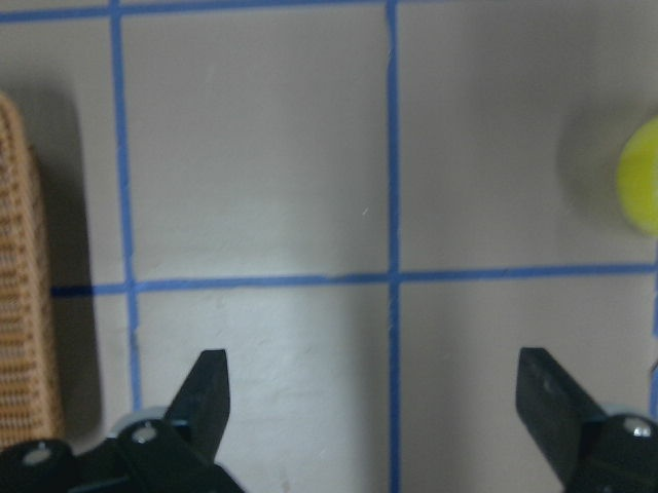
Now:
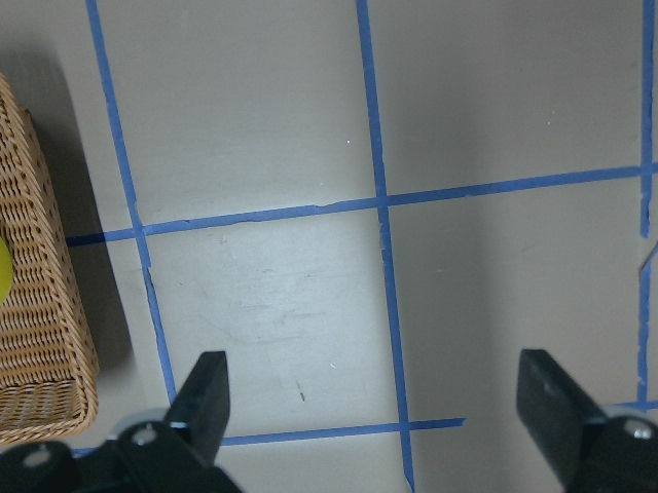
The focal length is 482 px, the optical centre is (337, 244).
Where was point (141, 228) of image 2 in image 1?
[133, 284]
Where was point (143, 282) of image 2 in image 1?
[127, 344]
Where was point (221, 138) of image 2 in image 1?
[233, 197]
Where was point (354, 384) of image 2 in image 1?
[346, 476]
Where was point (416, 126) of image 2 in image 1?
[435, 205]
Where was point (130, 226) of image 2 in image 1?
[122, 281]
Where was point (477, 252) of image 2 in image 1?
[488, 339]
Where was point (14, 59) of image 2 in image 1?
[28, 97]
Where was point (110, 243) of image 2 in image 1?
[97, 298]
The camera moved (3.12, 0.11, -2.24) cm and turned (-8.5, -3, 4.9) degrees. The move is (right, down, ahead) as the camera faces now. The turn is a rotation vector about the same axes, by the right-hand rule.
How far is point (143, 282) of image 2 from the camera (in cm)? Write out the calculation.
Match in image 1: (127, 344)
Lens distortion: small
Without the rotation = (127, 344) rotated by (8.5, 3, -4.9) degrees = (166, 286)
Parallax in x = 166 - 143 = 23 px
Pixels from centre = 166 - 337 = -171 px
Depth = (focal length * move right - pixels from centre * move ahead) / parallax = (482 * 3.12 - (-171) * (-2.24)) / 23 = (1503.84 - 383.04) / 23 = 1120.8 / 23 = 48.7 cm
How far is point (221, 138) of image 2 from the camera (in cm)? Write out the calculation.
Match in image 1: (233, 197)
Lens distortion: small
Without the rotation = (233, 197) rotated by (8.5, 3, -4.9) degrees = (250, 132)
Parallax in x = 250 - 221 = 29 px
Pixels from centre = 250 - 337 = -87 px
Depth = (focal length * move right - pixels from centre * move ahead) / parallax = (482 * 3.12 - (-87) * (-2.24)) / 29 = (1503.84 - 194.88) / 29 = 1308.96 / 29 = 45.1 cm
